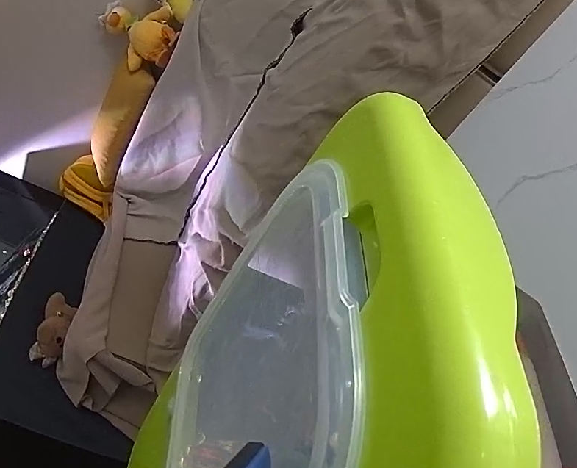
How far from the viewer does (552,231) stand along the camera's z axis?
0.310 m

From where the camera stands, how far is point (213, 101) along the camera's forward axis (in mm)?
1494

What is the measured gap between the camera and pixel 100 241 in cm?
181.8

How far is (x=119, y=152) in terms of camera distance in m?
1.682

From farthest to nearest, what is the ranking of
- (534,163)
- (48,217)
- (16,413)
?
(48,217) → (16,413) → (534,163)

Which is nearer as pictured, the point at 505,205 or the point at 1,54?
the point at 505,205

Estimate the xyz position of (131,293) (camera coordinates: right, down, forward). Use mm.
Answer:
(-438, 153, 1477)

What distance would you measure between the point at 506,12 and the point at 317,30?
0.427m

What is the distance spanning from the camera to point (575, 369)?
24.7 centimetres

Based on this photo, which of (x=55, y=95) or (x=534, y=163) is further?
(x=55, y=95)

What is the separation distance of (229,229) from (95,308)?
1.820ft

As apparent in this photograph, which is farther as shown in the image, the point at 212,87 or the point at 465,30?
the point at 212,87

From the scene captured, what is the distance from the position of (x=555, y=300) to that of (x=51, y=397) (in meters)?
1.442

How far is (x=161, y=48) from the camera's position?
4.975ft

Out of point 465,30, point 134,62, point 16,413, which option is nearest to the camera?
point 465,30

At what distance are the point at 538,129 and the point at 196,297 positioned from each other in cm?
90.9

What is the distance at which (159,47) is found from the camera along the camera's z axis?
1.515 metres

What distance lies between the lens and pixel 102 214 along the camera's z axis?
1884 millimetres

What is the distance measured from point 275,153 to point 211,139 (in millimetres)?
617

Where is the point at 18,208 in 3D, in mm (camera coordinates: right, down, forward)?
(-1008, -132, 1881)

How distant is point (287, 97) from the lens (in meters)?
1.028

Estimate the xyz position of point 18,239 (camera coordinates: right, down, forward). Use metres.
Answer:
(-0.983, -0.015, 1.827)

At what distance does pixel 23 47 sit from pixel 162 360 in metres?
1.163
